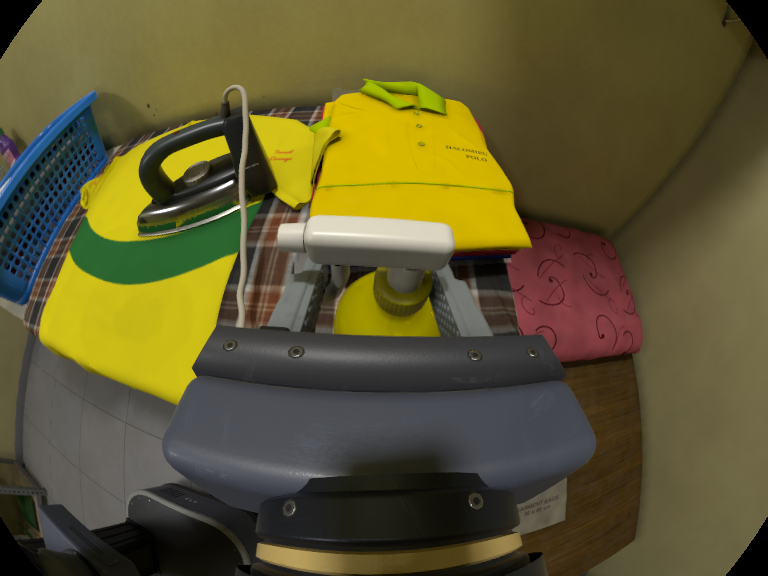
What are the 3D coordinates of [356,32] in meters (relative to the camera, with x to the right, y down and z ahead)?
(-0.053, -0.492, 0.350)

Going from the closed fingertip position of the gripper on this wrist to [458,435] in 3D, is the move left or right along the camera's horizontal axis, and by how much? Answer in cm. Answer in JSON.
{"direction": "right", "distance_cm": 2.0}

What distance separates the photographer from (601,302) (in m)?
0.622

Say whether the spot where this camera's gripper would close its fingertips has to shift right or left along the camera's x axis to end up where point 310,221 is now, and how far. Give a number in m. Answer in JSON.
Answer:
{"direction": "left", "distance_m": 0.025}

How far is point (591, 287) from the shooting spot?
2.117ft

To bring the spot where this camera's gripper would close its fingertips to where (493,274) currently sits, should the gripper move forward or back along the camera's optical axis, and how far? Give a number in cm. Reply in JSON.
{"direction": "forward", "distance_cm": 14.8}

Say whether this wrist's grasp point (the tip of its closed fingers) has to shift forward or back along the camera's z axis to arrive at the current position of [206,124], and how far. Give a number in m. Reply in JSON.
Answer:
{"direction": "forward", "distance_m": 0.068}

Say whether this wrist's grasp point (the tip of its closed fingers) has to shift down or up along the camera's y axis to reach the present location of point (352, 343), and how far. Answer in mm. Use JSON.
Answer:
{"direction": "down", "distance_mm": 29}

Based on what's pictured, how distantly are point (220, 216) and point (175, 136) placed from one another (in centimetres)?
12.9

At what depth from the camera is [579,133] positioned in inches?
19.25

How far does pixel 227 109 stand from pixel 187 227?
16.8 centimetres

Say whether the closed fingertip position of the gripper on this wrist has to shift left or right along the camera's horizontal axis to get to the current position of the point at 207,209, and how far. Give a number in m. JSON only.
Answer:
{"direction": "left", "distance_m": 0.231}

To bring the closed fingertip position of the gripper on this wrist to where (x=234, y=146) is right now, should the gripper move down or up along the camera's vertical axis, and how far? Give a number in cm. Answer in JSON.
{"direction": "up", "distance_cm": 16.0}

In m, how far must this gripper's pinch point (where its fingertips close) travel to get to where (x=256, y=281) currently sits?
0.183

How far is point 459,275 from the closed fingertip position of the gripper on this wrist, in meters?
0.170

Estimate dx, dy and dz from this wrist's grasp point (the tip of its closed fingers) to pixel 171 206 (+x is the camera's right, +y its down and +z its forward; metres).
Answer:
(-0.284, -0.098, 0.110)

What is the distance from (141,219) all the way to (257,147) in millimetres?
209

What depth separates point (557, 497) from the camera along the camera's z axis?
443 millimetres

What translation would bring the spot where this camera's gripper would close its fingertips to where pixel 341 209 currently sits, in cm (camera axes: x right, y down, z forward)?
(-3.9, -6.7, 10.0)

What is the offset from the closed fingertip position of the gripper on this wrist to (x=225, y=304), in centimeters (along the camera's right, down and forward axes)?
(-17.3, 3.1, 10.1)
